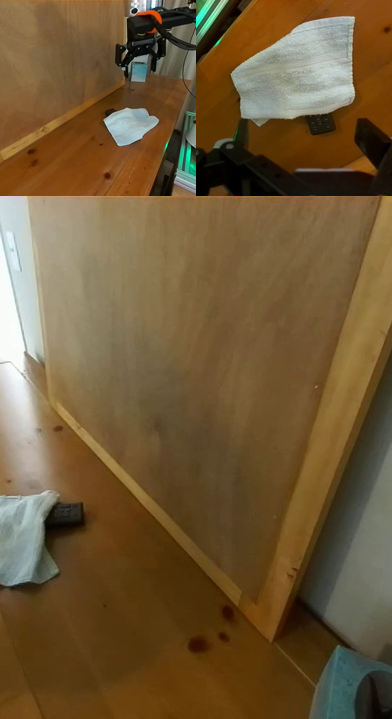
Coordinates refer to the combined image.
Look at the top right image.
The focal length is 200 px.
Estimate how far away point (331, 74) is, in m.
0.33
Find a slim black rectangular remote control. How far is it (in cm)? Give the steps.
Pixel: (321, 126)
Endpoints: (309, 126), (333, 120)
Apparent size = sqrt((333 - 309)^2 + (126 - 120)^2) = 25 px
Real size: about 5.0 cm
Depth = focal length * real size / apparent size = 200 * 5.0 / 25 = 40.0 cm
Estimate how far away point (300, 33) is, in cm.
32.2
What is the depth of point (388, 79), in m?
0.36
